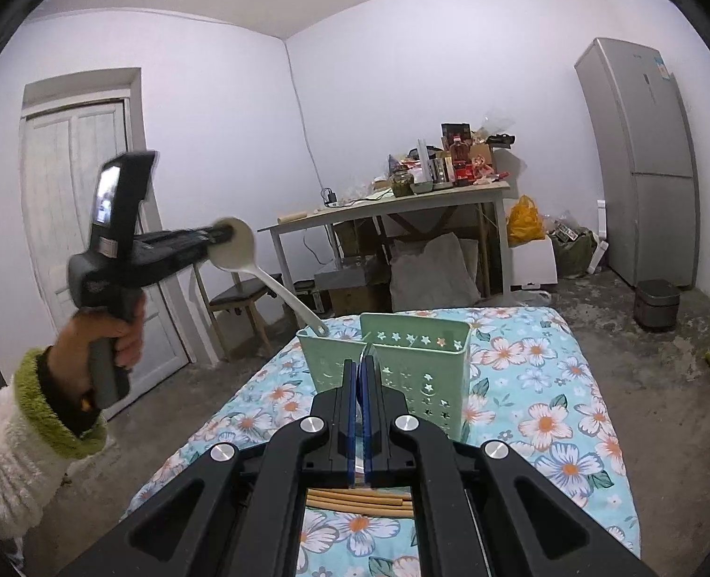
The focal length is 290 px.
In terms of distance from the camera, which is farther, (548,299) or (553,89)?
(553,89)

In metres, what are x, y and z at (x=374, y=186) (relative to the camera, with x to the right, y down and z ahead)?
(0.140, -0.724, 1.961)

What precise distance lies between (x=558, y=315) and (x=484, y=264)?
1.259 meters

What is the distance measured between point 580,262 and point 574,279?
128 mm

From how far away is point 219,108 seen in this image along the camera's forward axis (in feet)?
5.443

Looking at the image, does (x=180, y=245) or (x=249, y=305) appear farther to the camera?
(x=249, y=305)

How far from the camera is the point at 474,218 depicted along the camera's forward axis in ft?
6.005

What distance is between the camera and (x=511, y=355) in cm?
37.7

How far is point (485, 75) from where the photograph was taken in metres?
1.618

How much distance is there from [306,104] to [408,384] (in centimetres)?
291.6

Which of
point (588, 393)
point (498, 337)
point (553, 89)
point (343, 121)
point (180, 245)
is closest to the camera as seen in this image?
point (180, 245)

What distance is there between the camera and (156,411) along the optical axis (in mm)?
1228

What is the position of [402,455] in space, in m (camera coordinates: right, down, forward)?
(0.013, 0.046, 0.070)

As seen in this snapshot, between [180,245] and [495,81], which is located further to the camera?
[495,81]

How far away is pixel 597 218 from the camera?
1594mm

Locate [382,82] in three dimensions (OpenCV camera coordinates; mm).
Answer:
(232, -1762, 2016)

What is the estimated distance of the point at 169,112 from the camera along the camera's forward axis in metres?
1.321

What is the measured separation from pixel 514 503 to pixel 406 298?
1.560 metres

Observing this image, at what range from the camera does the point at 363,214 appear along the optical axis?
1.191 meters

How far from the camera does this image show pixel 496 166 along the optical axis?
1.885 m

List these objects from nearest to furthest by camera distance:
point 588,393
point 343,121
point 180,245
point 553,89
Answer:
point 180,245 → point 588,393 → point 553,89 → point 343,121

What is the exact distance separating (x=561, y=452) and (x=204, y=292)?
1693 mm

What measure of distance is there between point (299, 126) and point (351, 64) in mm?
799
